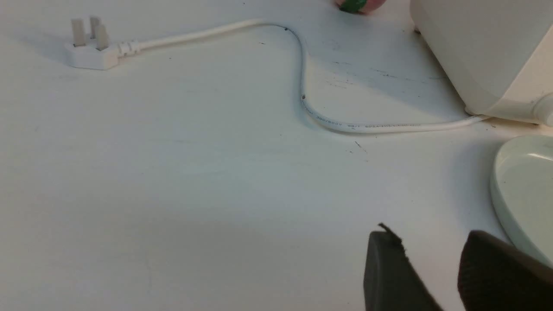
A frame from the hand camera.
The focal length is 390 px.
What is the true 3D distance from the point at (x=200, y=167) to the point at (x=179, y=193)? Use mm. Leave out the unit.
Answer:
25
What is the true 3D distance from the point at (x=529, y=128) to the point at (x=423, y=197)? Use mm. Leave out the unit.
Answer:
195
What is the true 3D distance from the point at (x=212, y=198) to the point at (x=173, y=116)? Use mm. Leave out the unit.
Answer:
79
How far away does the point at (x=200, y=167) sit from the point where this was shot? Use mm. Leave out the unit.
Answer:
255
